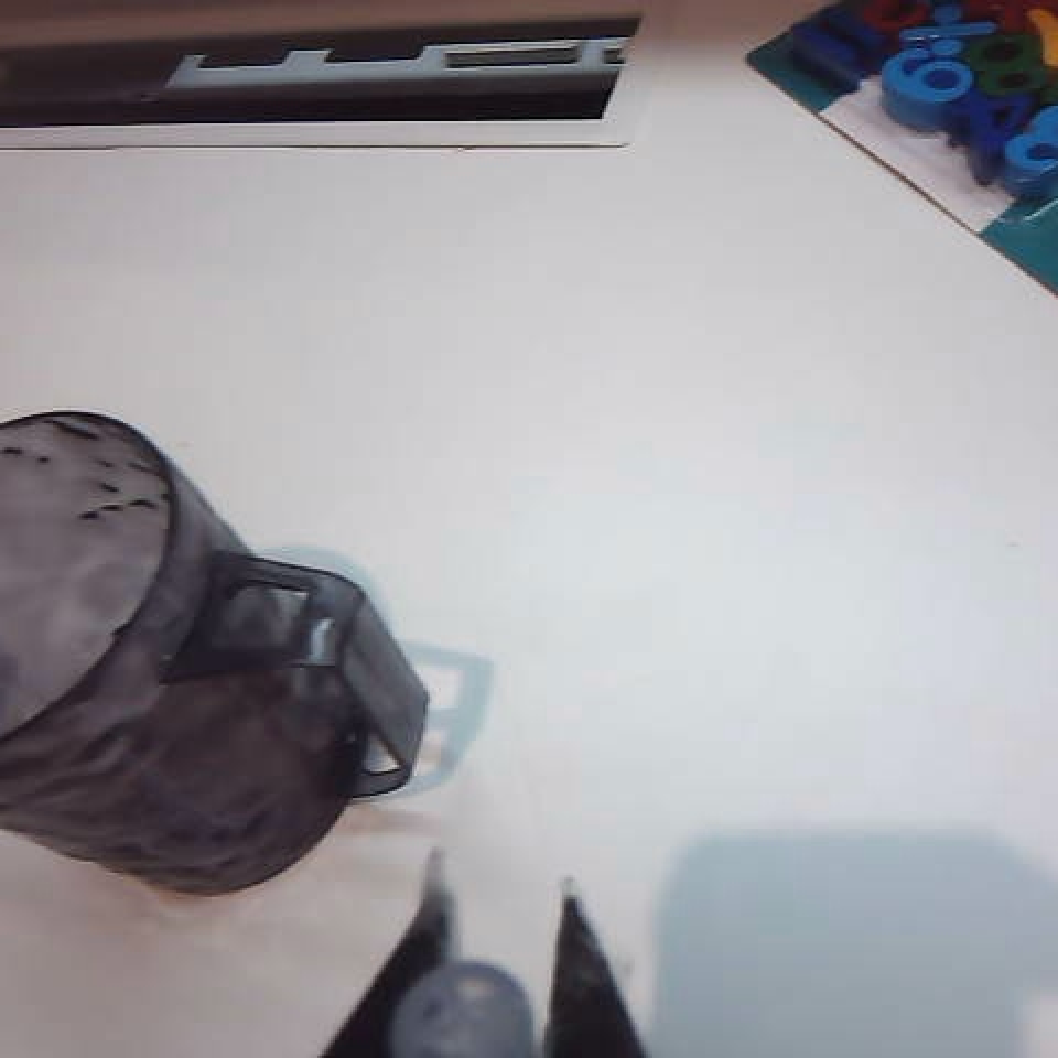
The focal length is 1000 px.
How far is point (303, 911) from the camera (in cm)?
23.9
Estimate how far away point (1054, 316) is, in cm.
28.7
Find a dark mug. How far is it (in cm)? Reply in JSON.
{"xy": [164, 704], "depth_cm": 18.4}
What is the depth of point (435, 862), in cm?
23.9
